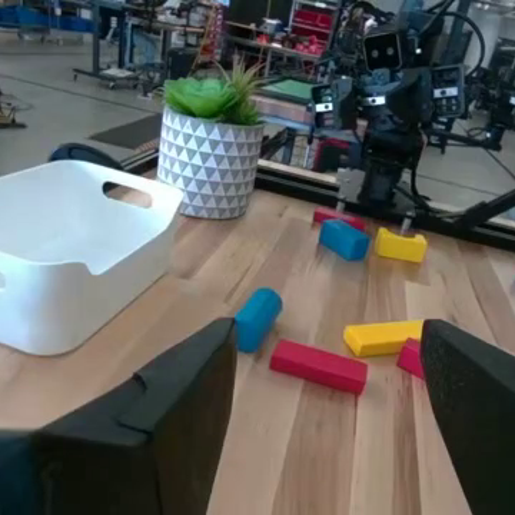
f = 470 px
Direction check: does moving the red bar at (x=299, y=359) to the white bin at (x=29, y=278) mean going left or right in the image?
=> left
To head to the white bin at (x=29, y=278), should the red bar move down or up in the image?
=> up
